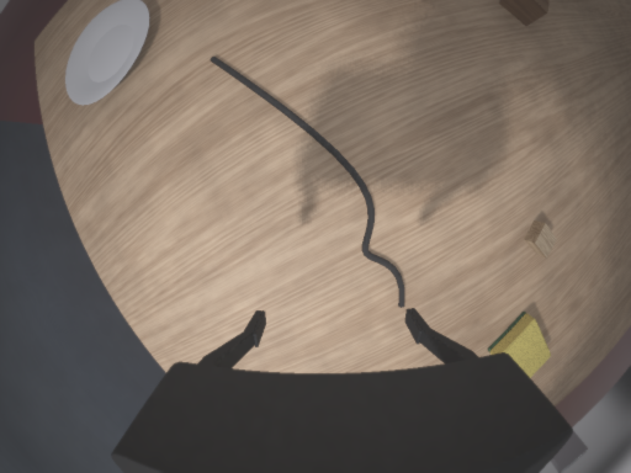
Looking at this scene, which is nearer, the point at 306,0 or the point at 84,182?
the point at 306,0

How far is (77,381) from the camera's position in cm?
27.7

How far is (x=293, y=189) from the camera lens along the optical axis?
0.765ft

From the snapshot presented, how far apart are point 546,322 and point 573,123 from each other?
0.282 meters

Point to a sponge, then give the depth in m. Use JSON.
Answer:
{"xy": [523, 344], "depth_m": 0.242}

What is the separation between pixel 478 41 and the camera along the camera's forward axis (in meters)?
0.195

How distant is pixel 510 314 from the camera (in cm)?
26.2

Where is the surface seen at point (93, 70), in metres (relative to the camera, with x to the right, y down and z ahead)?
(-0.274, -0.204, 0.196)

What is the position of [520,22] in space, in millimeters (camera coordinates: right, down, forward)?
(262, -273, 183)

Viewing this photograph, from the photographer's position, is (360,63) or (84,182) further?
(84,182)

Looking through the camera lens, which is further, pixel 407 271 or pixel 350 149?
pixel 407 271

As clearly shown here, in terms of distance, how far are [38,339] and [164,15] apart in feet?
1.702

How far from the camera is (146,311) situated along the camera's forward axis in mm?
262

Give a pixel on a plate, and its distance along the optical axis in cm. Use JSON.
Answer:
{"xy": [106, 51], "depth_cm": 19.2}

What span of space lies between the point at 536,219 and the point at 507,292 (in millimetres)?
95

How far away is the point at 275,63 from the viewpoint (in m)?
0.208

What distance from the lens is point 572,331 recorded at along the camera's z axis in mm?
274

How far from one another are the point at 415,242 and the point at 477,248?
75mm

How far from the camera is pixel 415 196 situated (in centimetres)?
23.4
